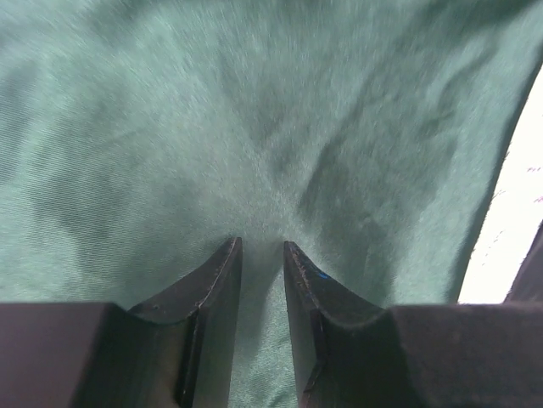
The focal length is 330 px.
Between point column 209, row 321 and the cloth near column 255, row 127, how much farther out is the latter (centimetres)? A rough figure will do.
7 cm

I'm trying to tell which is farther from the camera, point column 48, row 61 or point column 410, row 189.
point column 410, row 189

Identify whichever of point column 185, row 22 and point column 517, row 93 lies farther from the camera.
point column 517, row 93

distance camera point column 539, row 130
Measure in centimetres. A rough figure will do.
18 cm

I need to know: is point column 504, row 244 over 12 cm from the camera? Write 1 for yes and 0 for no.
1

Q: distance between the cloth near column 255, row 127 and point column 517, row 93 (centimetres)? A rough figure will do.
14 cm

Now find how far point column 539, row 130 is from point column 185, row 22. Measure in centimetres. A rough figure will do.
19 cm

